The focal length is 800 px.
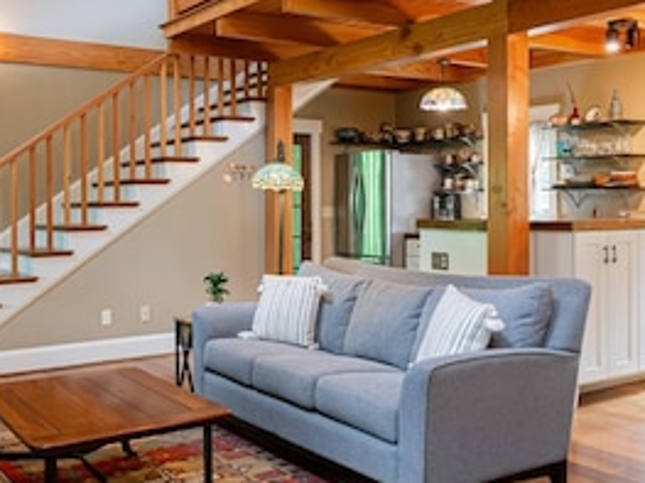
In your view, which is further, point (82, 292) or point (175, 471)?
point (82, 292)

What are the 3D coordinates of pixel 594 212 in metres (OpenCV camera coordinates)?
(2.29, -0.25, 6.62)

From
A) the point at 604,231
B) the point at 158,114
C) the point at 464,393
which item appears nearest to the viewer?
the point at 464,393

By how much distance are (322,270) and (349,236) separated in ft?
11.4

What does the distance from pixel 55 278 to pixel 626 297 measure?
4.03 meters

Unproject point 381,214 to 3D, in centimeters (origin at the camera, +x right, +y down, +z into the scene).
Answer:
(57, -27, 769)

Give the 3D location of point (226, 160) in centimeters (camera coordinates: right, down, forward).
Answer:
(-82, -71, 692)

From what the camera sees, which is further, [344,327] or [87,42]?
[87,42]

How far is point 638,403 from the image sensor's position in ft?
15.9

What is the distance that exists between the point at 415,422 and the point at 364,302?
44.8 inches

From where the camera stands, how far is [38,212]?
21.2ft

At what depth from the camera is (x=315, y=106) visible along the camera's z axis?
26.9 feet

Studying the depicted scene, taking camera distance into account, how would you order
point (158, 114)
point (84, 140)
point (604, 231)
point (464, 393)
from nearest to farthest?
point (464, 393), point (604, 231), point (84, 140), point (158, 114)

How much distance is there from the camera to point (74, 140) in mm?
6761

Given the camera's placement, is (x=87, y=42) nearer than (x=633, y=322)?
No

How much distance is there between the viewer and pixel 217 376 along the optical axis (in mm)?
4339

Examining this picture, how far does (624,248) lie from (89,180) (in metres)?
4.21

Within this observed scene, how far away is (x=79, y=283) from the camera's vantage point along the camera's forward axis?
20.5 ft

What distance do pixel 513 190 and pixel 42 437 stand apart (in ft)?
8.93

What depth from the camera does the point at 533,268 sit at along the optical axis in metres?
4.96

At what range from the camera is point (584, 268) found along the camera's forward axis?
4.80 m

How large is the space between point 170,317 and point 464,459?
4.12m

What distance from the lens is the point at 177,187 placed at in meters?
6.50
